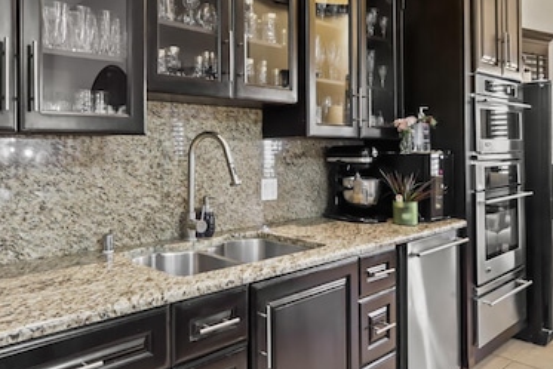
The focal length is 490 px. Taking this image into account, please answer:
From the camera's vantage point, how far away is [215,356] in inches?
60.6

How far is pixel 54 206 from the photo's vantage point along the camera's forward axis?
69.6 inches

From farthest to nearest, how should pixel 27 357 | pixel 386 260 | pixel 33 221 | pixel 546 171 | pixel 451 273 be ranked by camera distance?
1. pixel 546 171
2. pixel 451 273
3. pixel 386 260
4. pixel 33 221
5. pixel 27 357

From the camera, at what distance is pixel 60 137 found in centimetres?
176

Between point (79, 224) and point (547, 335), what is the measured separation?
3177 mm

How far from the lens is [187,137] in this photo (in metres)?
2.24

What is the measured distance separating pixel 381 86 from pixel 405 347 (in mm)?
1410

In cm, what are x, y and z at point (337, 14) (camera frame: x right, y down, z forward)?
(31, -90, 254)

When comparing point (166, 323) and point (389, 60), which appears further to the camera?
point (389, 60)

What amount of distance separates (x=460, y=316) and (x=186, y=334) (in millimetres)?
1933

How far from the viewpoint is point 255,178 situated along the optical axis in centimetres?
259

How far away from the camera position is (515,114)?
3.42 metres

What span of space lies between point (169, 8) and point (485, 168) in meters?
2.14

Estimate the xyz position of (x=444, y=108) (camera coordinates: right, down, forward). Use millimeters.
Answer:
(974, -454, 2967)

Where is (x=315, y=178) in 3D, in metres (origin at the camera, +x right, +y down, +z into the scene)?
(0.22, -0.04, 2.95)

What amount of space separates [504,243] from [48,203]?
280 cm

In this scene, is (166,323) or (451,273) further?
(451,273)

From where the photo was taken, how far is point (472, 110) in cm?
295

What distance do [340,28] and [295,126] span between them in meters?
0.61

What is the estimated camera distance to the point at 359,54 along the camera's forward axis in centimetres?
264

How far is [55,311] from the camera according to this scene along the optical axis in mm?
1177

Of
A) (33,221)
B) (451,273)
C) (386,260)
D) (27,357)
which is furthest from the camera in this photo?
(451,273)

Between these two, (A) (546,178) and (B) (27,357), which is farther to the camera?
(A) (546,178)
